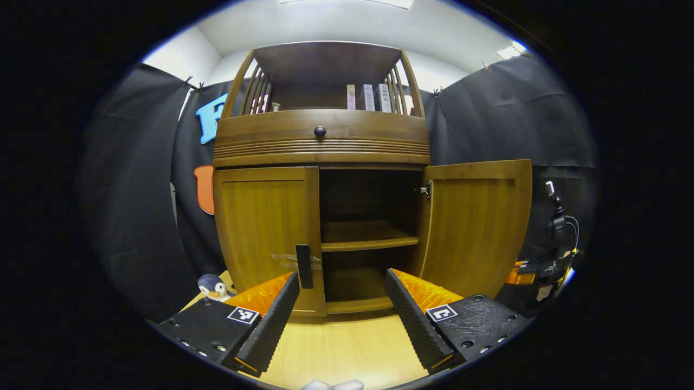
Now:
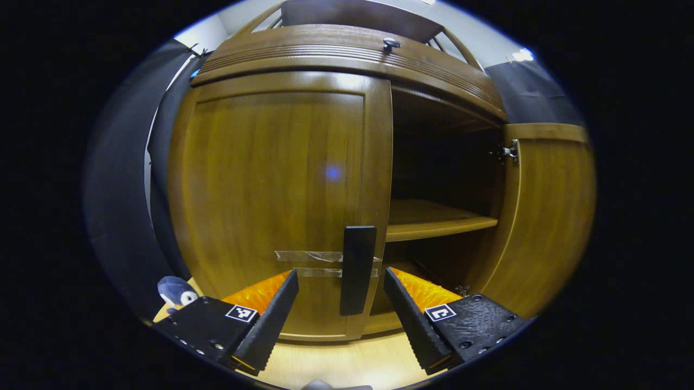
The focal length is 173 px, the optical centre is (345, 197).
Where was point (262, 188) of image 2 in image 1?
[264, 227]
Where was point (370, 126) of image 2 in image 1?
[308, 197]
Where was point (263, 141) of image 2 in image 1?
[262, 207]
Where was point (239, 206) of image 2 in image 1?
[255, 235]
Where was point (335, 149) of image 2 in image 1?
[293, 210]
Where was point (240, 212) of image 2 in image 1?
[255, 237]
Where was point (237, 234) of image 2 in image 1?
[254, 247]
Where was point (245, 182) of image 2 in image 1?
[257, 225]
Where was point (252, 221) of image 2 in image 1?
[261, 241]
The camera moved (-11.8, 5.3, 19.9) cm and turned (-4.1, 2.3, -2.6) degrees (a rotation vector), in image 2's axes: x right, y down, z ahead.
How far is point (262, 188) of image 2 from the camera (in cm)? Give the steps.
Match in image 1: (264, 227)
Lens distortion: too large to triangulate
Depth by eye ≈ 15.7 cm
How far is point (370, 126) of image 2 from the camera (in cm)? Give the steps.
Match in image 1: (308, 197)
Lens distortion: too large to triangulate
Depth by eye ≈ 16.2 cm
